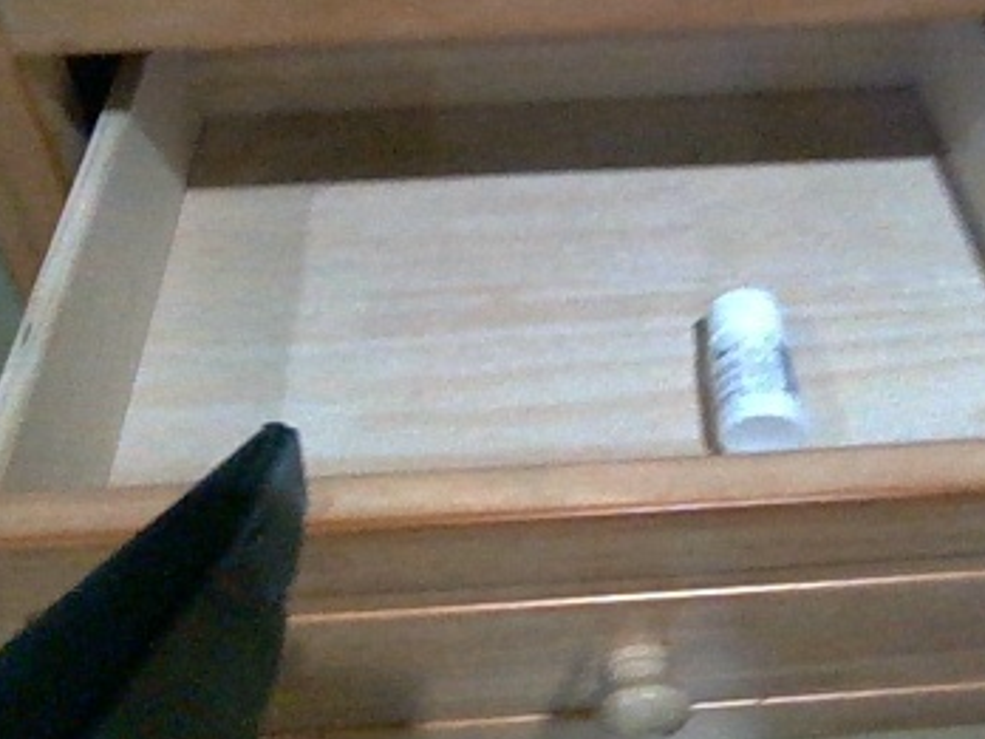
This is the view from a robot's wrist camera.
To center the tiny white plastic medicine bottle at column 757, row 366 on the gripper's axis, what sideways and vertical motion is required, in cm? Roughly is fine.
Right 5 cm / down 15 cm
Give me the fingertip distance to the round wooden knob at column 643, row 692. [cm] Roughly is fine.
21 cm
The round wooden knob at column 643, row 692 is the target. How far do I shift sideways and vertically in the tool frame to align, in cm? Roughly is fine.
Right 1 cm / down 17 cm
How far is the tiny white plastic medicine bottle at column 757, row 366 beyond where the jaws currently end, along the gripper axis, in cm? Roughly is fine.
22 cm
